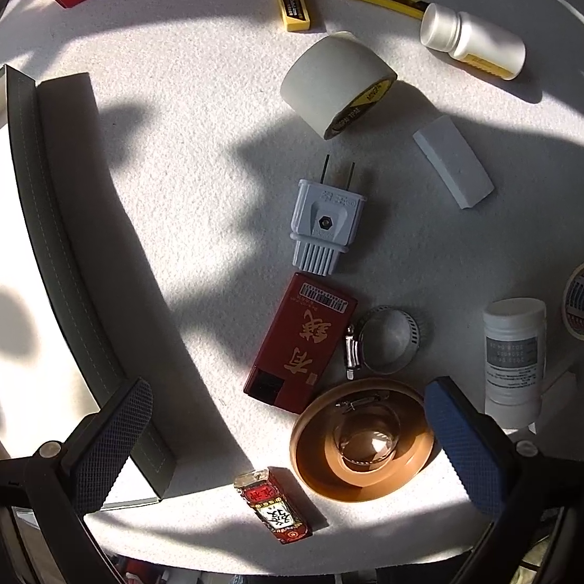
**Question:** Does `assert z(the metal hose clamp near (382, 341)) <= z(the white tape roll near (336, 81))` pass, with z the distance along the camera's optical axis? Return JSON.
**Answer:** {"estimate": "no"}

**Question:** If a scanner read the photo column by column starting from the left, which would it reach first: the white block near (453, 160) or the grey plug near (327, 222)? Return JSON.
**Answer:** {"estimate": "the grey plug"}

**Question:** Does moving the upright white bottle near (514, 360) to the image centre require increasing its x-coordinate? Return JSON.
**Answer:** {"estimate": "no"}

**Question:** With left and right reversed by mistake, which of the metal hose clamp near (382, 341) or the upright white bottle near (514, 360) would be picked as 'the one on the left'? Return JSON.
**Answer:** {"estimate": "the upright white bottle"}

